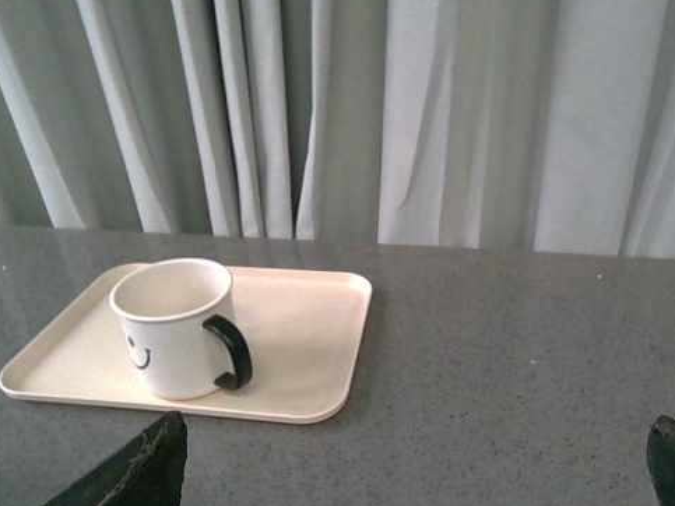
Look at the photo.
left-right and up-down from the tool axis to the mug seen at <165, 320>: Left 0.16 m, then down 0.15 m.
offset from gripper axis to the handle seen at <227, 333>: Left 0.12 m, then down 0.16 m.
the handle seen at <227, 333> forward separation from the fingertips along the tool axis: 0.28 m.
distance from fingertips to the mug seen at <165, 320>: 0.35 m.
